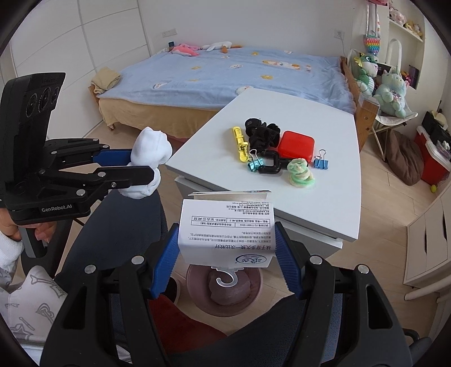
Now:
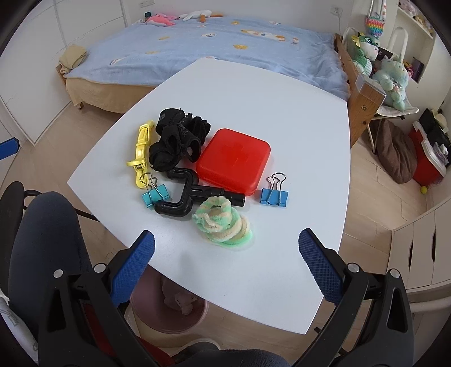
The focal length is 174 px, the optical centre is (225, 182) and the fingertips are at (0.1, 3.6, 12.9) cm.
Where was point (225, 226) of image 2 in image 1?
[304, 170]
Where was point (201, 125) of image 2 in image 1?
[276, 128]
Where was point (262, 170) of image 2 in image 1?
[312, 150]
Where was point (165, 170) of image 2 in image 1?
[259, 151]
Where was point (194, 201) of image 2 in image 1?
[281, 165]
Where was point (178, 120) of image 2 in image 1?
[261, 125]
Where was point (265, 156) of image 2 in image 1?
[312, 144]
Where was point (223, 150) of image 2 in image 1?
[290, 140]
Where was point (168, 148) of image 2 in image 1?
[262, 138]
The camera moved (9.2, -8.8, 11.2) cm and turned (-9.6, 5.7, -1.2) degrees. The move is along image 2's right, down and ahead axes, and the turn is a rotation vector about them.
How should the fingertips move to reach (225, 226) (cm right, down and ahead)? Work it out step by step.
Match in image 1: (304, 170)
Lens distortion: small
Corrected for the turn = (304, 170) rotated by (9.6, -5.7, 1.2) degrees = (286, 143)
Disparity in y = 143 - 226 = -83 px
Pixels from centre = 143 - 182 = -39 px
Depth = (focal length · move down - pixels from centre · move ahead) / disparity = (174 · (-8.8) - (-39) · 11.2) / (-83) = (-1531.2 - (-436.8)) / (-83) = -1094.4 / (-83) = 13.2 cm
Right of the camera = (x - centre x) · depth / focal length = (225 - 225) · 13.2 / 174 = 0.0 cm
Down from the camera = (y - centre y) · depth / focal length = (226 - 182) · 13.2 / 174 = 3.3 cm
From the fingertips = (right, down, depth) - fingertips = (0.0, 3.3, 13.2) - (0.1, 3.6, 12.9) = (-0.1, -0.3, 0.3) cm
Between the fingers? yes
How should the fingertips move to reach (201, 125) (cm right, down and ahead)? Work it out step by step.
Match in image 1: (276, 128)
Lens distortion: too large to triangulate
Depth ≈ 17.7 cm
Right of the camera ≈ -2.6 cm
Down from the camera ≈ -6.1 cm
From the fingertips = (right, down, depth) - fingertips = (-2.6, -6.1, 17.7) - (0.1, 3.6, 12.9) = (-2.7, -9.7, 4.8) cm
Between the fingers? no
